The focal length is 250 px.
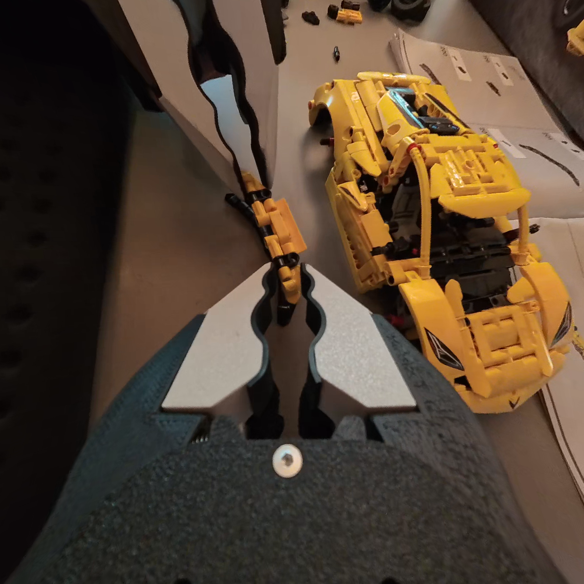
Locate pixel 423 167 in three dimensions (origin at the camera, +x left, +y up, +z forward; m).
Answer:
(-0.076, 0.073, 0.143)

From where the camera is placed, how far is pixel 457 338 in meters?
0.133

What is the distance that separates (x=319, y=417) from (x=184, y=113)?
0.188 m

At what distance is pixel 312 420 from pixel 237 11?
0.738ft

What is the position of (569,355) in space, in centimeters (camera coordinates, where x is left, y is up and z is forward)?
(-22.1, -5.1, 19.5)

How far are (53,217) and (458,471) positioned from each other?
211 mm

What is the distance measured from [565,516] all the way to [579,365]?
0.352 feet

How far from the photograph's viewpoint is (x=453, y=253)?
0.527 feet

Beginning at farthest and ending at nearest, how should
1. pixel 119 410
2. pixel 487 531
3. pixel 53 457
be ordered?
1. pixel 53 457
2. pixel 119 410
3. pixel 487 531

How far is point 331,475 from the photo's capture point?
0.156 ft

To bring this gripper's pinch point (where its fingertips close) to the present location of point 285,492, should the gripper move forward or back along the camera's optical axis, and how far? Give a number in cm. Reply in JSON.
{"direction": "back", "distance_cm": 10.7}

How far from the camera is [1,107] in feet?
0.513

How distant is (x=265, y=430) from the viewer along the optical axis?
0.144m

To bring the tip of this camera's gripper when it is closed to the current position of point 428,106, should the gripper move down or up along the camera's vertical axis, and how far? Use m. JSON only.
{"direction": "up", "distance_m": 0.126}

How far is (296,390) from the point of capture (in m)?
0.155

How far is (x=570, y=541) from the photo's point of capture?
0.507ft

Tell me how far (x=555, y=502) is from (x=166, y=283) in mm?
293

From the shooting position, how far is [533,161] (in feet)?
0.819

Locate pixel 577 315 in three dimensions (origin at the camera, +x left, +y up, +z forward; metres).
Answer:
(-0.241, -0.020, 0.207)

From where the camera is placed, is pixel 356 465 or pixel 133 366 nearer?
pixel 356 465

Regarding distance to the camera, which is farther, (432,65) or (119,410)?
(432,65)

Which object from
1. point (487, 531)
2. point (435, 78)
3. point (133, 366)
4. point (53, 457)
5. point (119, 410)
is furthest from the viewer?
point (435, 78)

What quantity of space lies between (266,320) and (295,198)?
5.22 inches

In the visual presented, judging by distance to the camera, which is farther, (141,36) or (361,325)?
(141,36)

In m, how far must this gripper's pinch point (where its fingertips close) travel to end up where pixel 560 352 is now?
0.185

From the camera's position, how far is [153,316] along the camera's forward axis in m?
0.153

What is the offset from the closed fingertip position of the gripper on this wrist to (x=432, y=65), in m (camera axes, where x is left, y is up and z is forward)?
(-0.170, 0.257, 0.142)
